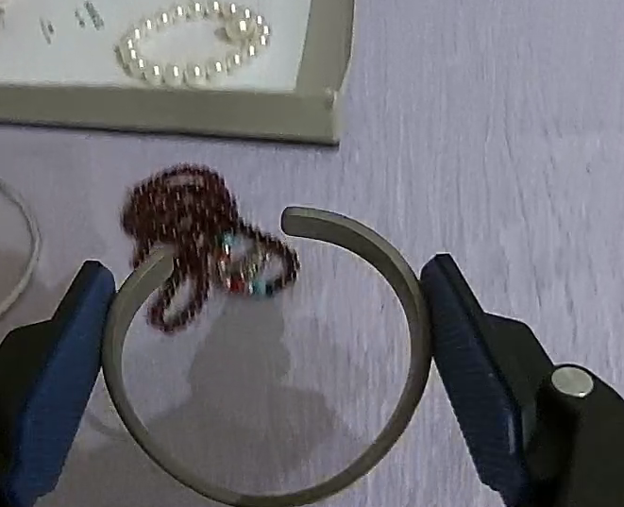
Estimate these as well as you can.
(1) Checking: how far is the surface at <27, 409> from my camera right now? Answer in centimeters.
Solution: 7.2 centimeters.
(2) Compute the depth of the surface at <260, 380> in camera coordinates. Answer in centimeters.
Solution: 16.8 centimeters.
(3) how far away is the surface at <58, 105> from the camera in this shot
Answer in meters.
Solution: 0.214 meters.
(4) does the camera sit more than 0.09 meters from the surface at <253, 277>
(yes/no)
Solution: Yes.
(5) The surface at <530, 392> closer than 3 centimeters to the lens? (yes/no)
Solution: No.
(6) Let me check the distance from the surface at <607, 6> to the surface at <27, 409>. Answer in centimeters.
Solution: 35.0 centimeters.
